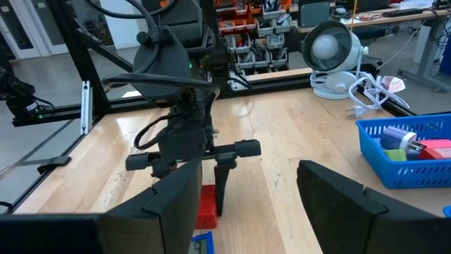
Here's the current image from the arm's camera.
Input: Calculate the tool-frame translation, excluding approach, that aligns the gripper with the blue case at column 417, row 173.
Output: 0.237 metres to the right; 0.105 metres down
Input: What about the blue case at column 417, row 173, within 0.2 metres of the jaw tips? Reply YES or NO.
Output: NO
